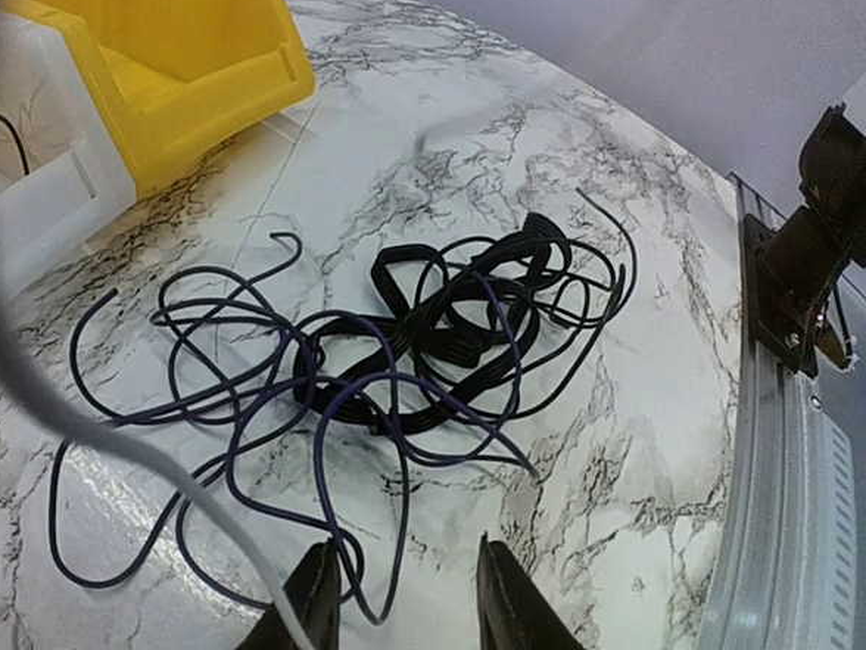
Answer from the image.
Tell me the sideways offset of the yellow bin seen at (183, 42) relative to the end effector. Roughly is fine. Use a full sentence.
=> The side offset from the fingertips to the yellow bin seen at (183, 42) works out to 0.13 m left.
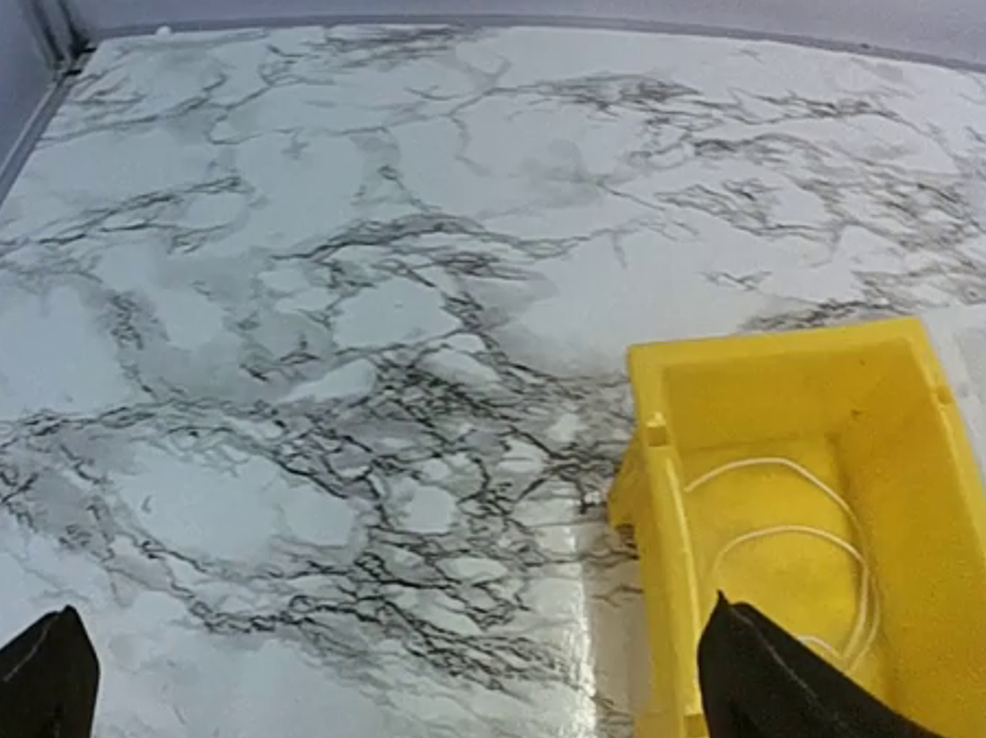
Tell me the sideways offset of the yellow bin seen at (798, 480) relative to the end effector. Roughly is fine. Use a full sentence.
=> The side offset from the fingertips to the yellow bin seen at (798, 480) works out to 0.17 m right.
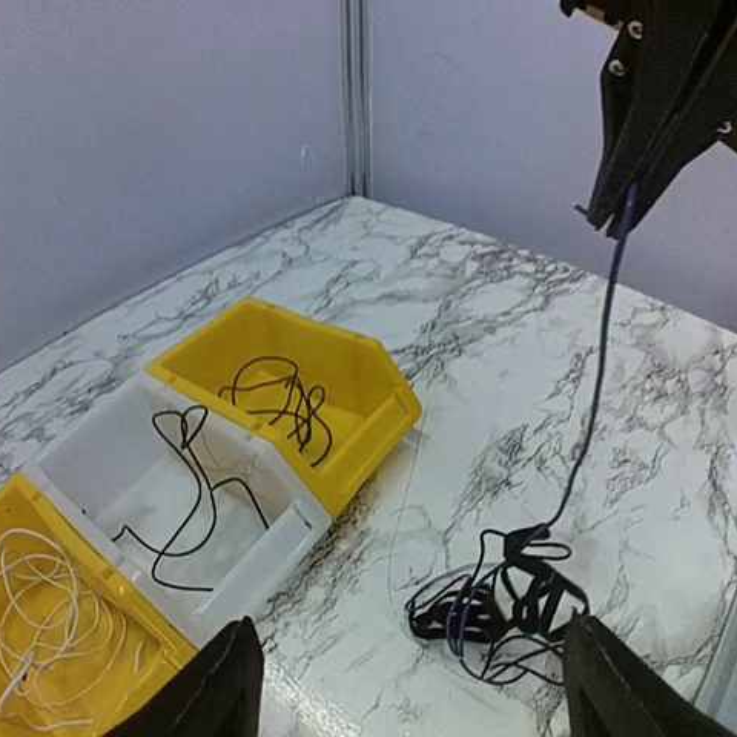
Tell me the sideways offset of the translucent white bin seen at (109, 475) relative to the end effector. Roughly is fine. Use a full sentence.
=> The side offset from the fingertips to the translucent white bin seen at (109, 475) works out to 0.23 m left.
